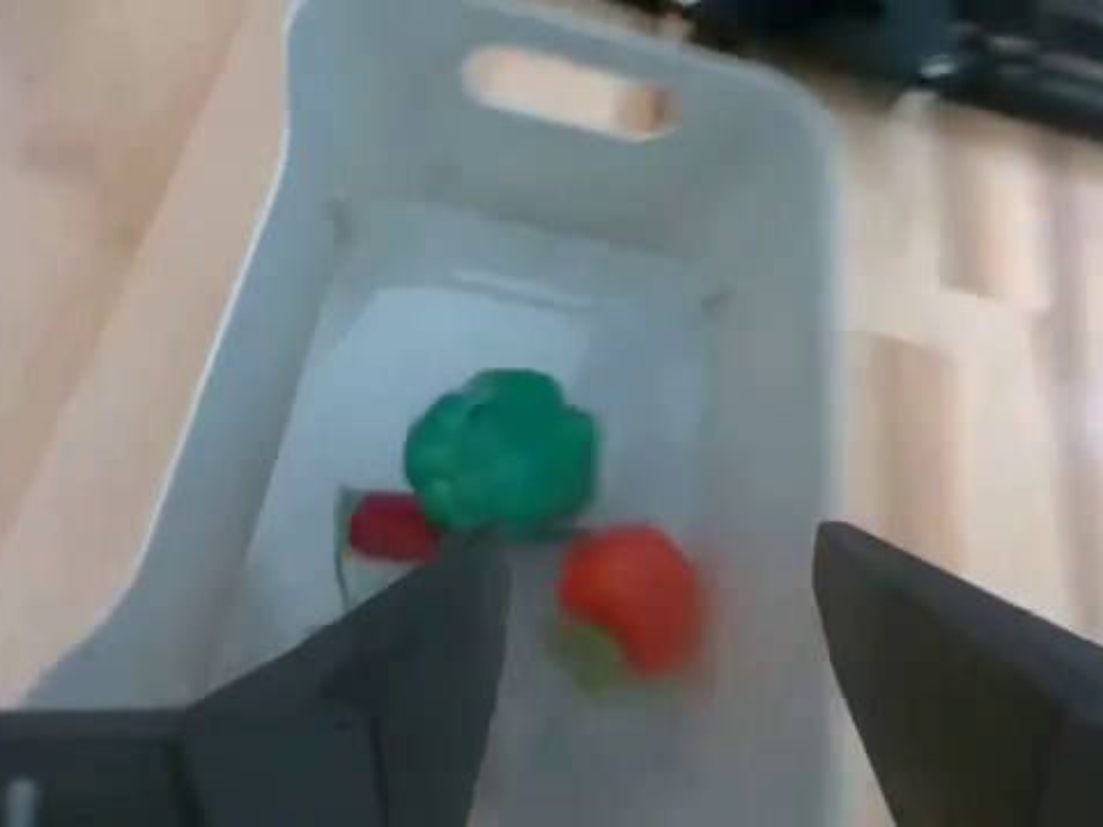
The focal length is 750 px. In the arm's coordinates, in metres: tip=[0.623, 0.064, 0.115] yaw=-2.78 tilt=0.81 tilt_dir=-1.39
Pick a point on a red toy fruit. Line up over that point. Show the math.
Red toy fruit: at (633, 584)
Spot straight below the gripper: (586, 631)
Gap right in the image ≈ 0.010 m
Gap up in the image ≈ 0.010 m
Image right, in the arm's axes = (cos(yaw), sin(yaw)) = (cos(-2.78), sin(-2.78)) = (-0.935, -0.354)
Image up, in the arm's axes = (-sin(yaw), cos(yaw)) = (0.354, -0.935)
Move = gap right * image right + gap up * image up = 0.010 * (-0.935, -0.354) + 0.010 * (0.354, -0.935) = (-0.006, -0.013) m
Target = tip + move = (0.623, 0.064) + (-0.006, -0.013) = (0.617, 0.051) m
Length of the move = sqrt((-0.006)^2 + (-0.013)^2) = 0.014 m
Lined up already (within 0.02 m)? 0.014 < 0.02, so yes
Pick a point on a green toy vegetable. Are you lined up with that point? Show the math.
Green toy vegetable: at (499, 449)
Spot straight below the gripper: (586, 631)
Gap right in the image ≈ -0.024 m
Gap up in the image ≈ 0.038 m
Image right, in the arm's axes = (cos(yaw), sin(yaw)) = (cos(-2.78), sin(-2.78)) = (-0.935, -0.354)
Image up, in the arm's axes = (-sin(yaw), cos(yaw)) = (0.354, -0.935)
Move = gap right * image right + gap up * image up = -0.024 * (-0.935, -0.354) + 0.038 * (0.354, -0.935) = (0.036, -0.027) m
Target = tip + move = (0.623, 0.064) + (0.036, -0.027) = (0.659, 0.037) m
Length of the move = sqrt(0.036^2 + (-0.027)^2) = 0.045 m
Lined up (within 0.02 m)? 0.045 >= 0.02, so no
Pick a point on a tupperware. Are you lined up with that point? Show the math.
Tupperware: at (782, 276)
Spot straight below the gripper: (586, 631)
Gap right in the image ≈ 0.050 m
Gap up in the image ≈ 0.092 m
Image right, in the arm's axes = (cos(yaw), sin(yaw)) = (cos(-2.78), sin(-2.78)) = (-0.935, -0.354)
Image up, in the arm's axes = (-sin(yaw), cos(yaw)) = (0.354, -0.935)
Move = gap right * image right + gap up * image up = 0.050 * (-0.935, -0.354) + 0.092 * (0.354, -0.935) = (-0.014, -0.104) m
Target = tip + move = (0.623, 0.064) + (-0.014, -0.104) = (0.609, -0.040) m
Length of the move = sqrt((-0.014)^2 + (-0.104)^2) = 0.105 m
Lined up (within 0.02 m)? 0.105 >= 0.02, so no
